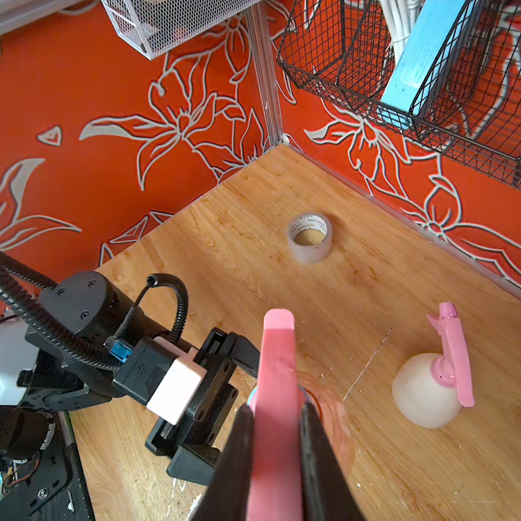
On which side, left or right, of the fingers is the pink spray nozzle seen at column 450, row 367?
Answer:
Right
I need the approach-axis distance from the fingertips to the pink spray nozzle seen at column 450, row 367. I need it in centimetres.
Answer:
15.8 cm
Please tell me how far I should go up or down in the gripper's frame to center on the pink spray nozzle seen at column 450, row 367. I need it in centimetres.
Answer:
Down: 14.4 cm
